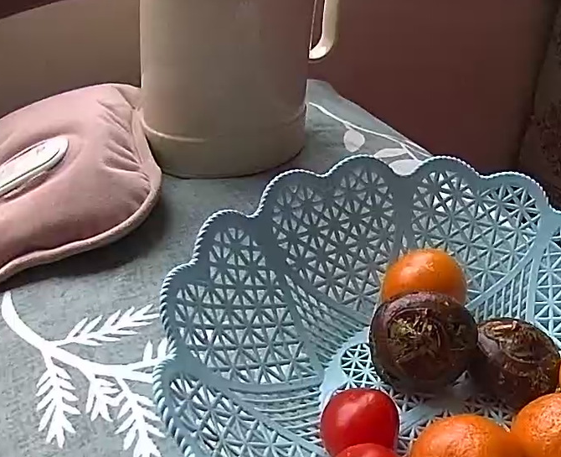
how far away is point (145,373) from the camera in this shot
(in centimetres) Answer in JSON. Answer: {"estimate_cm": 21.3}
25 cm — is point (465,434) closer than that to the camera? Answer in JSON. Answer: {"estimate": true}
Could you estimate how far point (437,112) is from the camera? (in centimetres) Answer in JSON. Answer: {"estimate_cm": 78.8}
